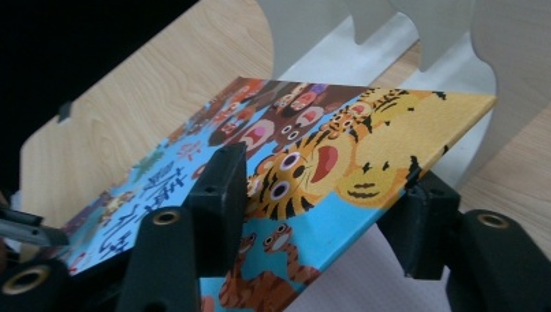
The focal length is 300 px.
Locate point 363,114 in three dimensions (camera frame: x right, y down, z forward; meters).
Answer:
(0.035, -0.017, 0.119)

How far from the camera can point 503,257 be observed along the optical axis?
55mm

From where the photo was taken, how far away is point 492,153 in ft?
0.564

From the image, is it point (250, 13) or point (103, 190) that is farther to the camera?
point (250, 13)

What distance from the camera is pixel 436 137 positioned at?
82 mm

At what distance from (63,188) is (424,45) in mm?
391

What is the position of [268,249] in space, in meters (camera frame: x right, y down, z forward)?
(-0.002, 0.027, 0.085)

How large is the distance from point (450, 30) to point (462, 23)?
0.013 metres

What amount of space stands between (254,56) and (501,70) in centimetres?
26.7

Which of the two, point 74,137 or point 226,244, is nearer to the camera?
point 226,244

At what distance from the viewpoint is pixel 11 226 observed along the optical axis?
0.585 feet

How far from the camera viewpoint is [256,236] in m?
0.092

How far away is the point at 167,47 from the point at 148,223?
17.38 inches

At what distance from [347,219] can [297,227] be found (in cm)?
1.5

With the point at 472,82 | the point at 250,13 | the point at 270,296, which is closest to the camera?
the point at 270,296

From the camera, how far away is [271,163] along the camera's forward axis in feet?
0.460

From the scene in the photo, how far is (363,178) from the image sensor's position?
0.276 feet

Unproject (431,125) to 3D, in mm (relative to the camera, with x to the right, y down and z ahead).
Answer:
(46, -9, 87)

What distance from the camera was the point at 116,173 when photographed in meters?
0.319

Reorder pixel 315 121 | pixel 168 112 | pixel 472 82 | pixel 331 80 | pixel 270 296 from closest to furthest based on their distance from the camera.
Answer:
pixel 270 296 < pixel 315 121 < pixel 472 82 < pixel 331 80 < pixel 168 112

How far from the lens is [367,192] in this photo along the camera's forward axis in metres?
0.080

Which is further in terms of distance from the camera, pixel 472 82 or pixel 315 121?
pixel 472 82

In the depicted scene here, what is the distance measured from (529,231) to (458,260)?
124 millimetres
